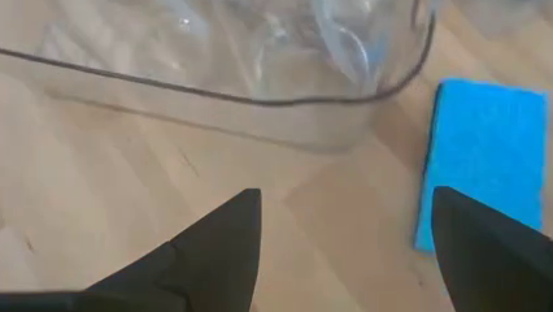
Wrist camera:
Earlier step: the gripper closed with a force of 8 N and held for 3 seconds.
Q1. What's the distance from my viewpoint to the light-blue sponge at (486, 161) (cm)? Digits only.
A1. 23.0

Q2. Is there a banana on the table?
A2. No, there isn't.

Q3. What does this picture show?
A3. A close view of a wooden surface with a clear plastic container, a flat blue rectangular item beside it, and dark gripper fingers at the bottom edge.

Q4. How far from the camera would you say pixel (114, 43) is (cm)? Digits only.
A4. 28.7

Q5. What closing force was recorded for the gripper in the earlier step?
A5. The gripper closed with a force of 8 N.

